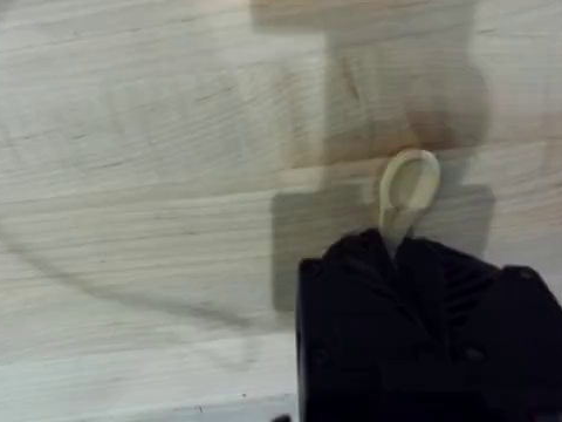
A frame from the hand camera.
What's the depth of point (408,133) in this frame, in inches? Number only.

7.4

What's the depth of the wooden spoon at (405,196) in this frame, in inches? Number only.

8.1

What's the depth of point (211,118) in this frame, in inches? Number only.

7.2

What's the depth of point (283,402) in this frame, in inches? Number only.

9.9

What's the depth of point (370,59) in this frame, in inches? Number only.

6.9

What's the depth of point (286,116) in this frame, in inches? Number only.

7.2

